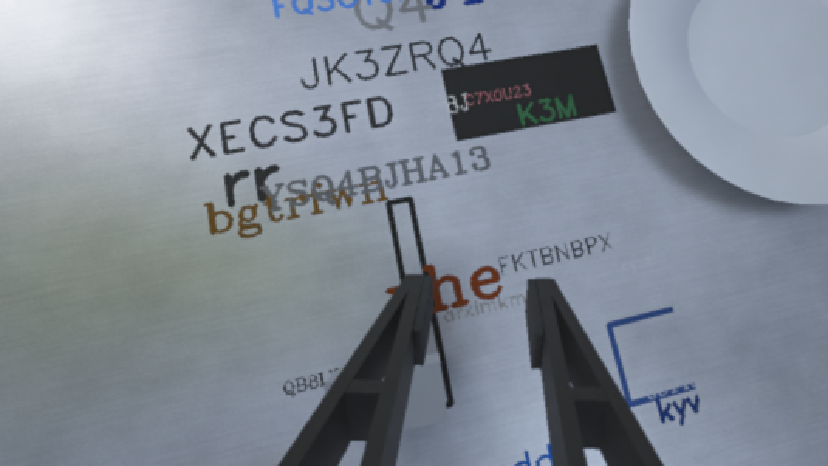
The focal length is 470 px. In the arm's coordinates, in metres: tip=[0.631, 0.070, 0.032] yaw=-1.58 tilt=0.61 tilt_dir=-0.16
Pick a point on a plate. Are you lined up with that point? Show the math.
Plate: at (782, 51)
Where the gripper would land if lowered vertically: (451, 286)
Offset right in the image: about 0.162 m
Offset up in the image: about 0.121 m
Image right, in the arm's axes = (cos(yaw), sin(yaw)) = (cos(-1.58), sin(-1.58)) = (-0.009, -1.000)
Image up, in the arm's axes = (-sin(yaw), cos(yaw)) = (1.000, -0.009)
Move = offset right * image right + offset up * image up = 0.162 * (-0.009, -1.000) + 0.121 * (1.000, -0.009) = (0.120, -0.163) m
Goal = tip + move = (0.631, 0.070) + (0.120, -0.163) = (0.751, -0.093) m
Distance to move = sqrt(0.120^2 + (-0.163)^2) = 0.202 m
Lined up (within 0.02 m)? 0.202 >= 0.02, so no
